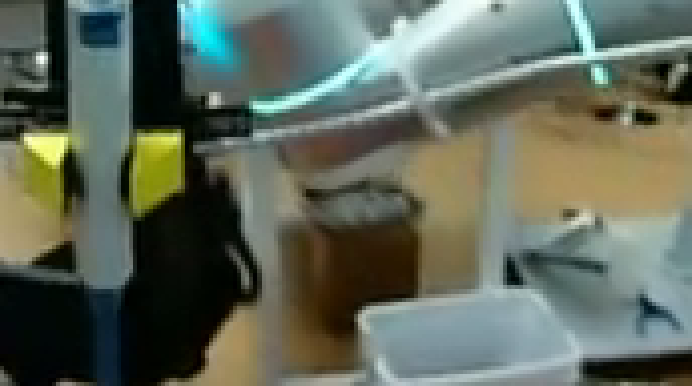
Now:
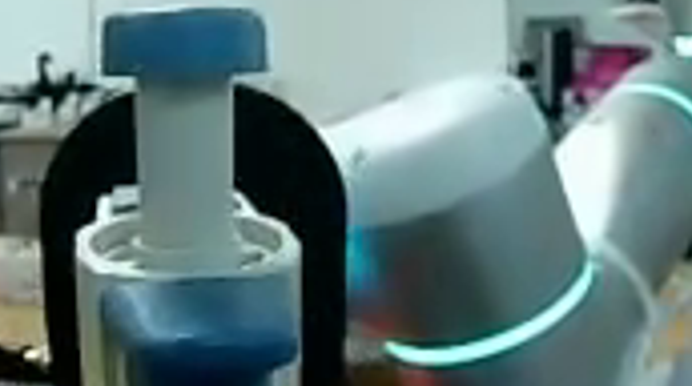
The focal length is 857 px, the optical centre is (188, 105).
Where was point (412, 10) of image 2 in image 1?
out of view
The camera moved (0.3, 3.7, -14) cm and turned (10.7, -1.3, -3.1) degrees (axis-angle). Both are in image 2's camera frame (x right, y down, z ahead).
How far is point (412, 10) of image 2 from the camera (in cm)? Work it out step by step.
Same point in image 1: out of view, so can't triangulate
Depth by eye ≈ 517.9 cm
